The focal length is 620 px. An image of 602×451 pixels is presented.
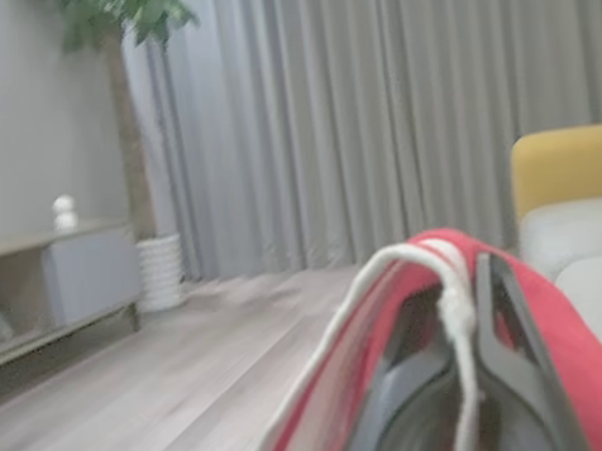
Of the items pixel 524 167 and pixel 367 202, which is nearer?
pixel 524 167

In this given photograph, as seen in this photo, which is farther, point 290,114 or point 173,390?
point 290,114

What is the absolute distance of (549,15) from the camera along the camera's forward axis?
3335 mm

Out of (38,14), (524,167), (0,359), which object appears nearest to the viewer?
(0,359)

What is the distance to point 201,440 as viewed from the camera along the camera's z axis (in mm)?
1687

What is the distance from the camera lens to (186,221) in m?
4.044

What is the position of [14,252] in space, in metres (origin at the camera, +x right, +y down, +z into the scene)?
(-0.932, 0.090, 2.358)

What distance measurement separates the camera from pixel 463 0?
3462mm

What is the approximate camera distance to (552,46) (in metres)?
3.347

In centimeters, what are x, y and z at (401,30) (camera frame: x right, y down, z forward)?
(57.7, -113.6, 357.8)

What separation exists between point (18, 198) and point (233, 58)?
149.3 centimetres

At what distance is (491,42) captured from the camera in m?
3.440

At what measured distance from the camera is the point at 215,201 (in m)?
3.983

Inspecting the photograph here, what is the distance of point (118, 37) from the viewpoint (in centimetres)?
328.5

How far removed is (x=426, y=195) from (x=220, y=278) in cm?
136.1

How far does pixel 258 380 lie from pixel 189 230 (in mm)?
2109

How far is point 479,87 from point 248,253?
171.1cm

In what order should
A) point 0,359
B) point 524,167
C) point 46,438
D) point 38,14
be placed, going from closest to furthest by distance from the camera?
1. point 46,438
2. point 0,359
3. point 524,167
4. point 38,14

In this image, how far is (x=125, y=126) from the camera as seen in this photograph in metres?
3.282

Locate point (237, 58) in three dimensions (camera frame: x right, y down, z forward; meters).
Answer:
(-0.356, -0.986, 3.864)

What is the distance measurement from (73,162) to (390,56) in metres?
1.736

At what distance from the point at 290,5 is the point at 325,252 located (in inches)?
57.68

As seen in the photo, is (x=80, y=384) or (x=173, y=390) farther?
(x=80, y=384)
